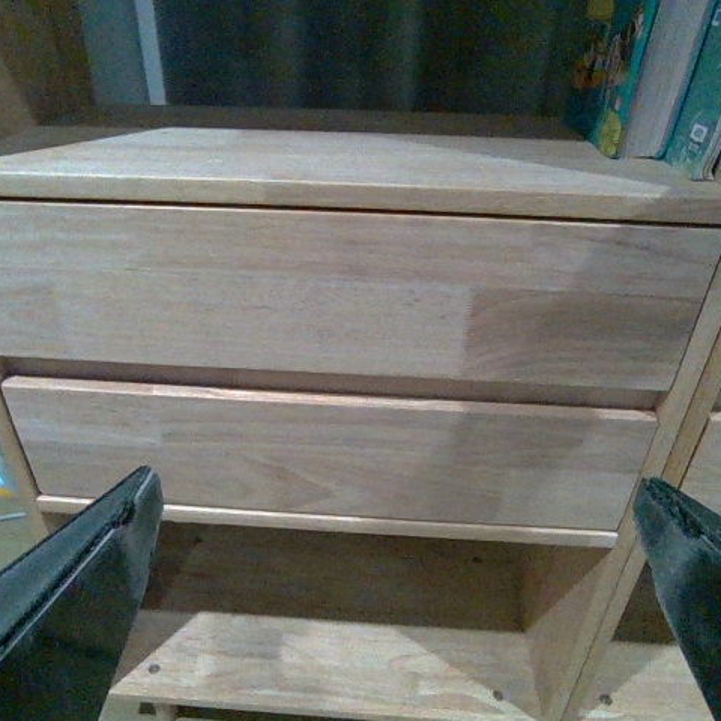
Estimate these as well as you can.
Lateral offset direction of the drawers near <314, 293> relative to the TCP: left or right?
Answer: Left.
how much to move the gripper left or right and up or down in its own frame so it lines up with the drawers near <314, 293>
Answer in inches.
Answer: Left by 1.1 inches, down by 4.0 inches.
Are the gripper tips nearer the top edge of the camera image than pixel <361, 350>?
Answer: No.
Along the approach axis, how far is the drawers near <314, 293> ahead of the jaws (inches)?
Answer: Approx. 12.8 inches.
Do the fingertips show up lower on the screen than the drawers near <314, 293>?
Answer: Yes.
